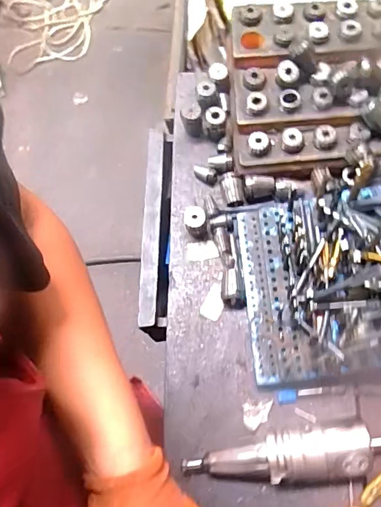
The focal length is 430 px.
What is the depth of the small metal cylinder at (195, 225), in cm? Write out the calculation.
Edges: (195, 205), (195, 240)
Physical size ≈ 4.7 cm
Size in the image = 240 − 205 = 35 px
Distance from the camera = focal length × physical size ÷ size in the image = 430 × 4.7 ÷ 35 = 57.7 cm
